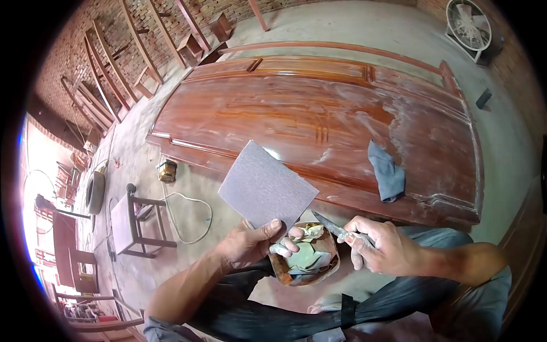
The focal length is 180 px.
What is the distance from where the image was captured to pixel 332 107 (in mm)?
582

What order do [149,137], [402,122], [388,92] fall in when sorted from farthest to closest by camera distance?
[149,137] > [388,92] > [402,122]

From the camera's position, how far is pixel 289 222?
0.269m

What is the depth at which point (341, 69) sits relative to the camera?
666 millimetres

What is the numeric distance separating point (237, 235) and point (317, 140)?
0.406 meters

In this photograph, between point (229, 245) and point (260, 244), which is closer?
point (229, 245)

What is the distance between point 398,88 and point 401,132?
243 millimetres

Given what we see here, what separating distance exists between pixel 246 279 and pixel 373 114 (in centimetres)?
67.6

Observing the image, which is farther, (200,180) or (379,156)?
(200,180)

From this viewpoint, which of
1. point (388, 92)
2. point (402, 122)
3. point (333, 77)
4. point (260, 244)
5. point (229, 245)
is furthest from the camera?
point (333, 77)

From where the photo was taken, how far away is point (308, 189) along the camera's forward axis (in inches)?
10.16

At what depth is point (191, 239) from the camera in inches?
31.26

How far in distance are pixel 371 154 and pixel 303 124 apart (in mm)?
247

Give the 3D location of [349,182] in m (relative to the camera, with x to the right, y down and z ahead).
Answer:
(0.187, 0.023, 0.508)

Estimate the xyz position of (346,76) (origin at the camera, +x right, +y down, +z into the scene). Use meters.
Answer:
(0.254, -0.428, 0.646)

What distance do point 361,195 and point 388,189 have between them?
86mm

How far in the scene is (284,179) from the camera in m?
0.267

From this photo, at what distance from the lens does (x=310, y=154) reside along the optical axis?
0.553 meters

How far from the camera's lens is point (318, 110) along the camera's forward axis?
58.9 cm

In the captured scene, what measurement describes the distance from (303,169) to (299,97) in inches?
11.36

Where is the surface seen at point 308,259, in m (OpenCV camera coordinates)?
(0.074, 0.299, 0.568)

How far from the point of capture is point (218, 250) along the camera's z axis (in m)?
0.258

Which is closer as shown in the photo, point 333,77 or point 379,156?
point 379,156
